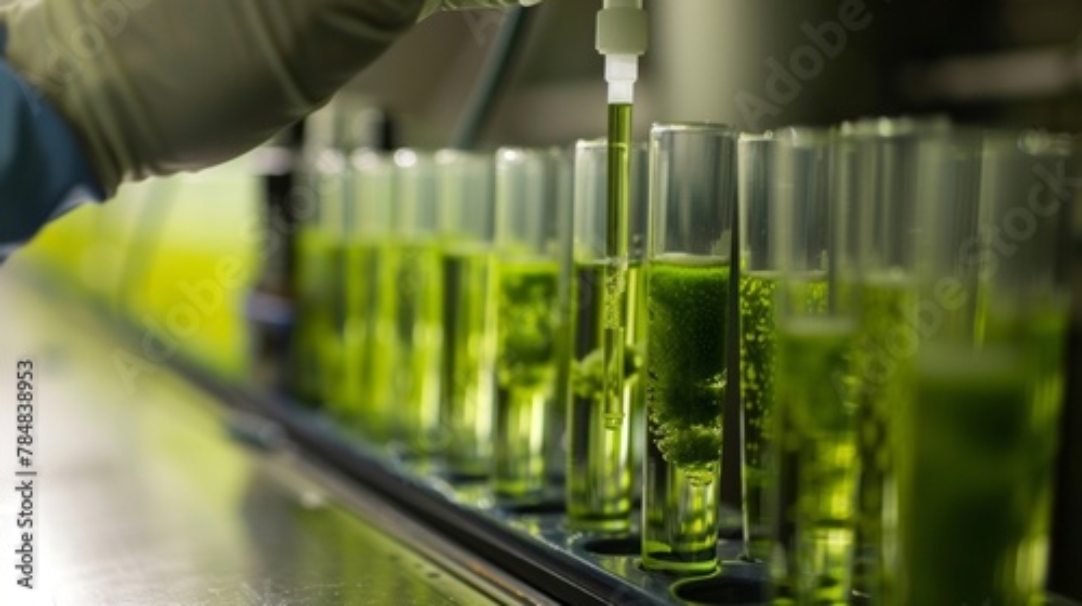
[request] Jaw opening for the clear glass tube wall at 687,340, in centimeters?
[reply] roughly 1.9cm
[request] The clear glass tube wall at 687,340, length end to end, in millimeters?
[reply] roughly 118mm
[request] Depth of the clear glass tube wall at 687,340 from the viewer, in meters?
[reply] roughly 0.528m
